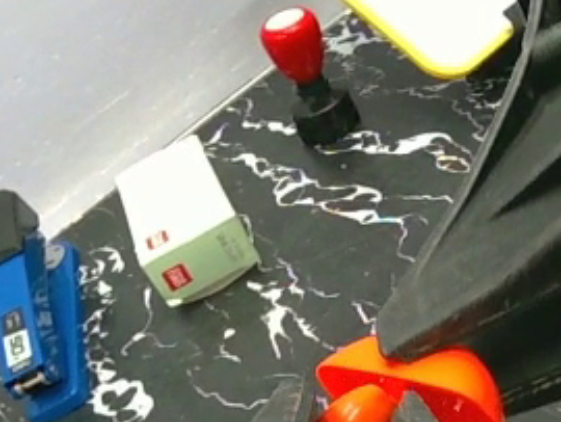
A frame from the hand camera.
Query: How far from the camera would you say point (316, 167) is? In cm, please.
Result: 50.1 centimetres
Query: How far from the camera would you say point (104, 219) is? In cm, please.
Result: 55.6 centimetres
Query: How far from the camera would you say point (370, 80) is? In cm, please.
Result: 55.4 centimetres
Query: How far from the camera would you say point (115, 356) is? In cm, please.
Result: 43.9 centimetres
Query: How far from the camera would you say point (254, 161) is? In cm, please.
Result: 53.5 centimetres
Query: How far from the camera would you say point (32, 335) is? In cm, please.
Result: 41.7 centimetres
